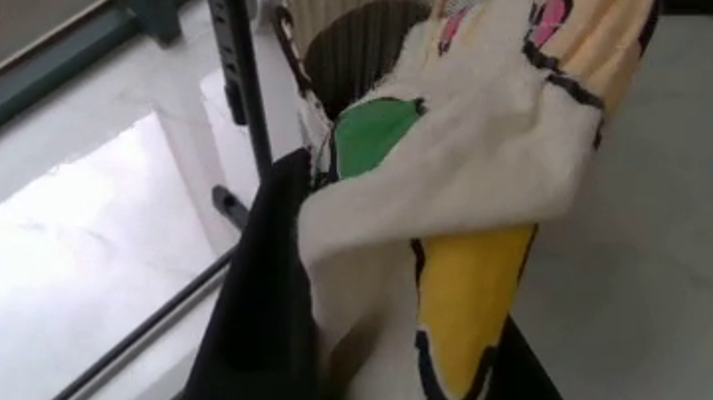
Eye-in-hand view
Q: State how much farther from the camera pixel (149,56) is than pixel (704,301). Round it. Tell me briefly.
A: It's 21 cm deeper.
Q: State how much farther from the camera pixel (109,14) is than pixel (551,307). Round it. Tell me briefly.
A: It's 21 cm deeper.
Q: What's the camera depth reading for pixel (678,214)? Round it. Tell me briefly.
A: Estimated at 121 cm.
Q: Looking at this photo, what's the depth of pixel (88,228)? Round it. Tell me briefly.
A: I'd say 115 cm.
